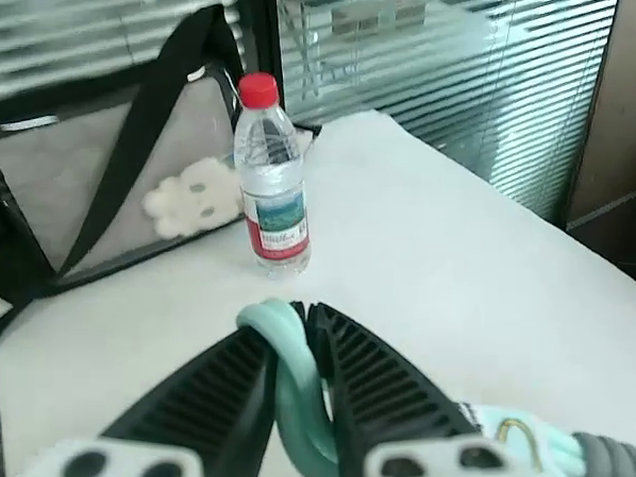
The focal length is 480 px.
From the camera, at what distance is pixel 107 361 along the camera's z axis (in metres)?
0.461

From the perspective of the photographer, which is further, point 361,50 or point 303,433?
point 361,50

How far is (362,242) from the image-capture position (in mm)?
574

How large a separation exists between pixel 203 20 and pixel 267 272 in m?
0.269

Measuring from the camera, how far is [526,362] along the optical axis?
1.474 ft

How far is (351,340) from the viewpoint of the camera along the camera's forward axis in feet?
0.371

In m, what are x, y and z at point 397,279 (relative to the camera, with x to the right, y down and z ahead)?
(0.088, 0.046, 0.529)

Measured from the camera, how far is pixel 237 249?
0.572 meters

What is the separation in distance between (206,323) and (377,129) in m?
0.434

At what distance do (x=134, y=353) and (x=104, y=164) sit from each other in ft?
0.633

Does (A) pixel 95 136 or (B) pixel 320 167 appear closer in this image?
(A) pixel 95 136

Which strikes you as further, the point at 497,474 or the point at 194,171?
the point at 194,171

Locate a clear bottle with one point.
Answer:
(273,192)

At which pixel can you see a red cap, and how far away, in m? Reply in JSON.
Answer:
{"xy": [258, 89], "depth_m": 0.386}

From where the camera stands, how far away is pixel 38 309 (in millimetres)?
513

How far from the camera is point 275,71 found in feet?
2.202

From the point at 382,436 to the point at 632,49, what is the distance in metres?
1.162

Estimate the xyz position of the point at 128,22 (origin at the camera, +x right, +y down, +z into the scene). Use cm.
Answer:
(-22.6, -25.7, 57.2)

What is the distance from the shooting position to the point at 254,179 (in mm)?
439
